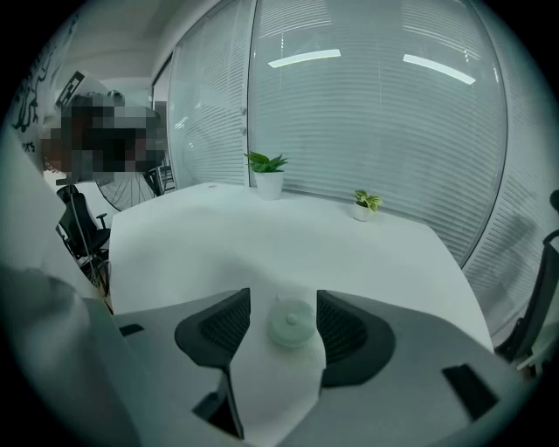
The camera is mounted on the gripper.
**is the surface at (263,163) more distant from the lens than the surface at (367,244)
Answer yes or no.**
Yes

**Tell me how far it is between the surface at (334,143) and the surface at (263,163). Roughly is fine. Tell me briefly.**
Roughly 27 cm.

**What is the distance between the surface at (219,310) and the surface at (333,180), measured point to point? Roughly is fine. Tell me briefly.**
About 52 cm.

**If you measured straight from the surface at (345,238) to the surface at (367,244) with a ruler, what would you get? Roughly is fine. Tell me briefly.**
It comes to 5 cm.

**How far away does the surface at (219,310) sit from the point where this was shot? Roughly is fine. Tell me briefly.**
6 cm from the camera.

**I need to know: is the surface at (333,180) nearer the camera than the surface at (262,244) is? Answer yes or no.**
No

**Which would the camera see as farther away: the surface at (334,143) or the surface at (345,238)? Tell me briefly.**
My answer is the surface at (334,143).

